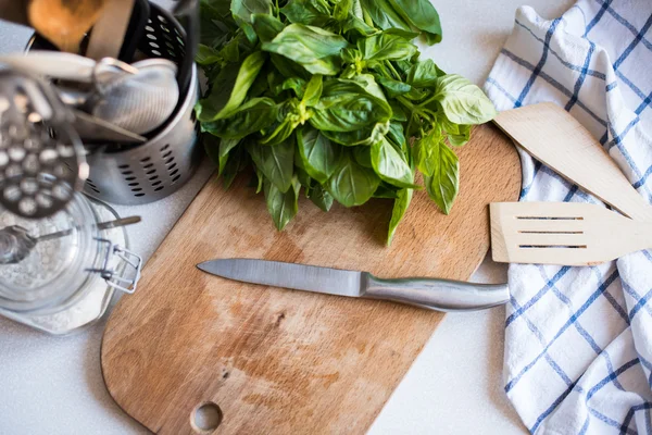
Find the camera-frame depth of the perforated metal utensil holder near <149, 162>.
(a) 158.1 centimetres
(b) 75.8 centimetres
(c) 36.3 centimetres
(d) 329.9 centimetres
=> (b) 75.8 centimetres
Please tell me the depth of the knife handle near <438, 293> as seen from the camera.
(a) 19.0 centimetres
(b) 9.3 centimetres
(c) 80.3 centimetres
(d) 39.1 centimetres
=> (c) 80.3 centimetres
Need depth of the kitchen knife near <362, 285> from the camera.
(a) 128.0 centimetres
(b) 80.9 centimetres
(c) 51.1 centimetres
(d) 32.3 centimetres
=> (b) 80.9 centimetres
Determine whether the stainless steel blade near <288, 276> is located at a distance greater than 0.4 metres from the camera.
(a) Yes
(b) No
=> (a) Yes
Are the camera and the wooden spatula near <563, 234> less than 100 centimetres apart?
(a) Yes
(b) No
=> (a) Yes
